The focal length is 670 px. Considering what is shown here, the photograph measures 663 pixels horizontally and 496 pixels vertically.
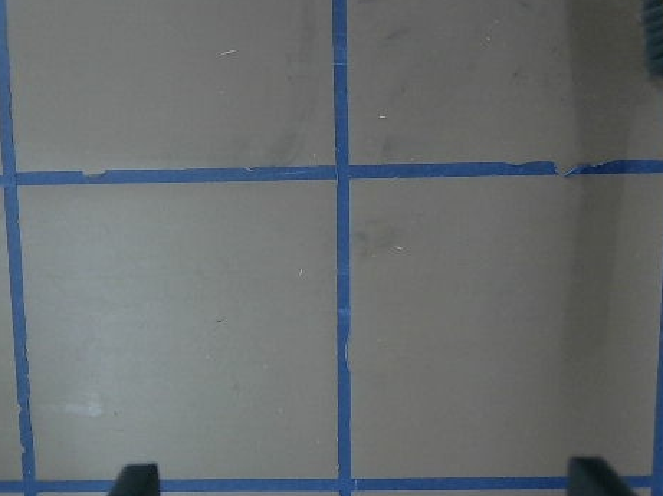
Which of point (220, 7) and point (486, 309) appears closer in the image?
point (220, 7)

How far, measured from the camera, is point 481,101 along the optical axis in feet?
1.57

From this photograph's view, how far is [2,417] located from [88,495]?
9.0 centimetres

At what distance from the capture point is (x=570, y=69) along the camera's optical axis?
0.47 m

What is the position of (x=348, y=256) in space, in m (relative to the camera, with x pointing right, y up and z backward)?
(0.013, -0.006, -0.492)

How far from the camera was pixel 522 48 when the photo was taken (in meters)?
0.47

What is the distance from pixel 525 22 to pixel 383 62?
0.10 meters

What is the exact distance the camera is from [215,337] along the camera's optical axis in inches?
19.65

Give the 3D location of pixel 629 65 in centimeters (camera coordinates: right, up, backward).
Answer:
(21.0, 12.9, -47.5)

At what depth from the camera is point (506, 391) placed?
0.51 meters

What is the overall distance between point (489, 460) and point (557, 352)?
0.318 ft

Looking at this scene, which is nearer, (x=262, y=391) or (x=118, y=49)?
(x=118, y=49)

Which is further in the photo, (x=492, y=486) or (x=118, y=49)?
(x=492, y=486)

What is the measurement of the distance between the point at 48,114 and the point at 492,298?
1.151 feet

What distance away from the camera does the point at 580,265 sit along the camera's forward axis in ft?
1.62

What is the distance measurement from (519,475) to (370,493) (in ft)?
0.38

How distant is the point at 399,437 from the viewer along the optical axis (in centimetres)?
51.1

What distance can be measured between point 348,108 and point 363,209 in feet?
0.24

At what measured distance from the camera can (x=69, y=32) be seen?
46.8 centimetres

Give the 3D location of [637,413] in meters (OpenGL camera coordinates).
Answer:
(0.229, -0.124, -0.510)

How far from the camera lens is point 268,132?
1.571ft
